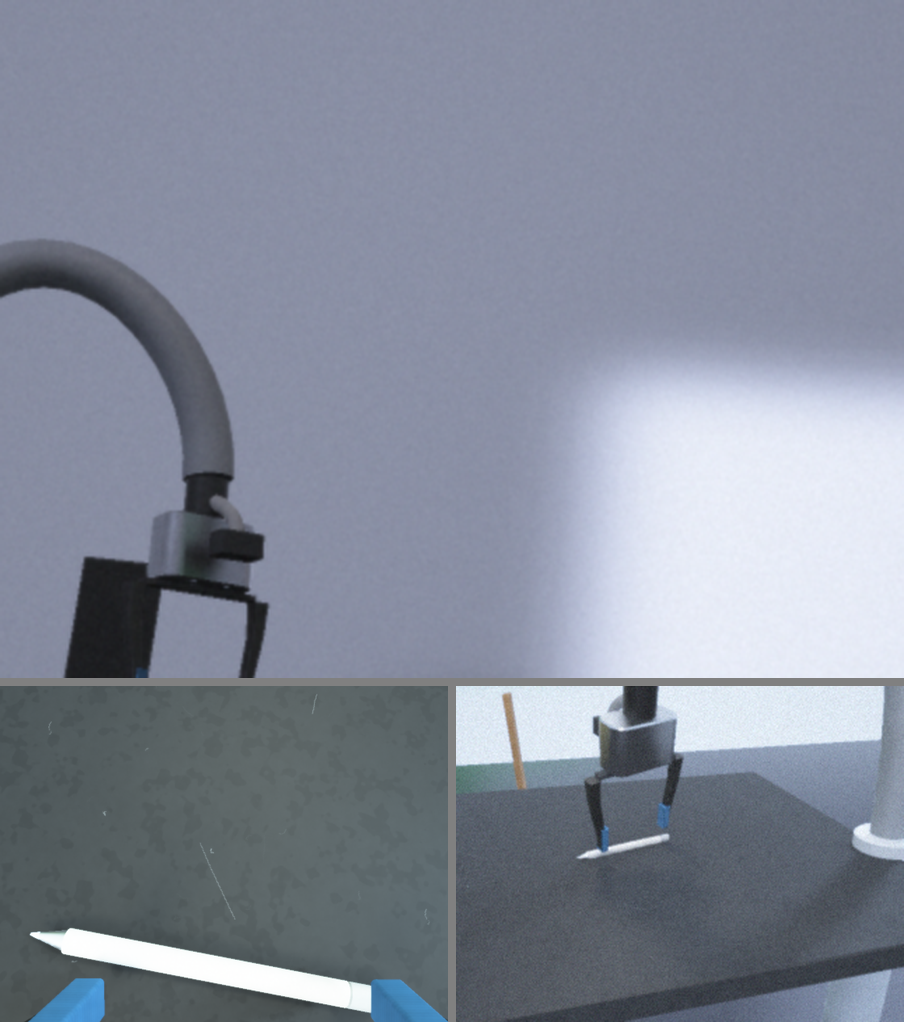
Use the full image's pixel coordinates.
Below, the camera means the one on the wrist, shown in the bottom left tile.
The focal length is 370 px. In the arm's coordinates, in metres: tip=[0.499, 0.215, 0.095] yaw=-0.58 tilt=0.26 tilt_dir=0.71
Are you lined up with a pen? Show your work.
Pen: at (209, 968)
Going straight down, the gripper lands at: (232, 988)
Gap right in the picture ≈ -0.010 m
Gap up in the picture ≈ 0.009 m
Picture right, in the arm's axes = (cos(yaw), sin(yaw)) = (cos(-0.58), sin(-0.58)) = (0.836, -0.548)
Picture up, in the arm's axes = (-sin(yaw), cos(yaw)) = (0.548, 0.836)
Move = gap right × picture right + gap up × picture up = -0.010 × (0.836, -0.548) + 0.009 × (0.548, 0.836) = (-0.003, 0.013) m
New position = tip + move = (0.499, 0.215) + (-0.003, 0.013) = (0.496, 0.228) m
Distance to move = √((-0.003)² + 0.013²) = 0.013 m
Lined up (within 0.02 m)? 0.013 < 0.02, so yes
